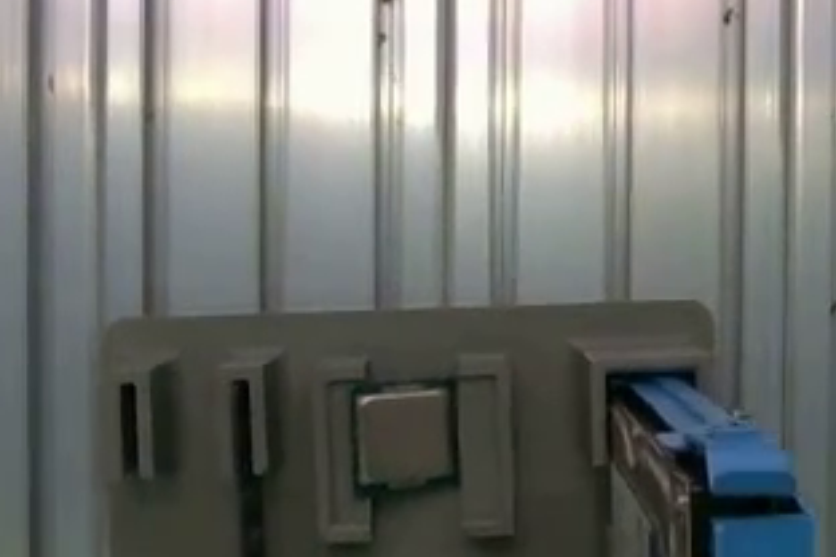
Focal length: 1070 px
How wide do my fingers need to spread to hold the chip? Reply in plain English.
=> Width-wise, the chip comes in at 1.2 inches.
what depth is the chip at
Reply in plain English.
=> The z-distance from the camera to the chip is 13.9 inches.
